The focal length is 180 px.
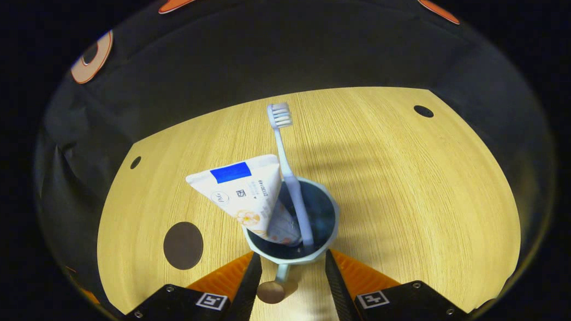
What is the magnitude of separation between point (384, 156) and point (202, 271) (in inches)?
13.33

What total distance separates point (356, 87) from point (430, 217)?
1.295ft

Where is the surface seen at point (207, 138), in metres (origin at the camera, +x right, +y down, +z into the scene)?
(-0.178, -0.061, 0.372)

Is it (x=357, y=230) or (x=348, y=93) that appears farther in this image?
(x=348, y=93)

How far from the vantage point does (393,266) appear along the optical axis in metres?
0.14

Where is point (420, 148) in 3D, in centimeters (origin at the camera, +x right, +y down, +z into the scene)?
(24.0, -3.3, 24.4)

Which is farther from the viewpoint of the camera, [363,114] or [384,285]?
[363,114]

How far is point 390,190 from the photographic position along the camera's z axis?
208 millimetres

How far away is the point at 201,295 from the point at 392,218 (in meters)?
0.22

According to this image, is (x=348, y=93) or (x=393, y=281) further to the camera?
(x=348, y=93)

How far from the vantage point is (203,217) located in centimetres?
23.7

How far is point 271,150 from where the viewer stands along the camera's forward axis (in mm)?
302

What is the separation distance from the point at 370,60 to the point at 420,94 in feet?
0.67

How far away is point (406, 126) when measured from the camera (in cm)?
28.3

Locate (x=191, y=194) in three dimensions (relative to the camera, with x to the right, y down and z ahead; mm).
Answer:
(-168, 63, 273)

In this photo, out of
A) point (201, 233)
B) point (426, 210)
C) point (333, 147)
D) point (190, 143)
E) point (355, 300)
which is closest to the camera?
point (355, 300)

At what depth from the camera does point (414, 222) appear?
168 millimetres

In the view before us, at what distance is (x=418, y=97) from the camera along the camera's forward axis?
0.35 meters

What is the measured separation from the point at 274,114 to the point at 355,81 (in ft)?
1.19

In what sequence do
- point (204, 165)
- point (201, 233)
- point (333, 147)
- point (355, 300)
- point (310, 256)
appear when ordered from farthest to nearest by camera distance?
point (204, 165)
point (333, 147)
point (201, 233)
point (310, 256)
point (355, 300)

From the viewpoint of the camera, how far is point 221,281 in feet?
0.26

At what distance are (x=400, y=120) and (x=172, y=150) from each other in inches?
21.13

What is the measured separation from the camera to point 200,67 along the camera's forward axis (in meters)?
0.30
